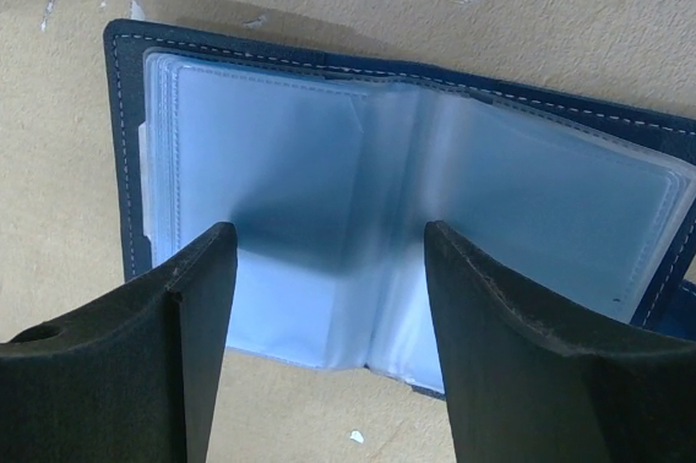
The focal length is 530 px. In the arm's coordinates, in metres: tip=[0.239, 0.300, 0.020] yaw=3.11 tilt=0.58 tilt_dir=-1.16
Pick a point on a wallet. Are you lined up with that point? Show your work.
Wallet: at (330, 150)
Where the gripper would land: (329, 232)
Gap right in the image ~ 0.001 m
Gap up in the image ~ 0.025 m
Image right, in the arm's axes = (cos(yaw), sin(yaw)) = (cos(3.11), sin(3.11)) = (-1.000, 0.032)
Image up, in the arm's axes = (-sin(yaw), cos(yaw)) = (-0.032, -1.000)
Move = gap right * image right + gap up * image up = 0.001 * (-1.000, 0.032) + 0.025 * (-0.032, -1.000) = (-0.002, -0.025) m
Goal = tip + move = (0.239, 0.300) + (-0.002, -0.025) = (0.237, 0.275) m
Length of the move = sqrt((-0.002)**2 + (-0.025)**2) = 0.025 m
Lined up (within 0.02 m)? 0.025 >= 0.02, so no
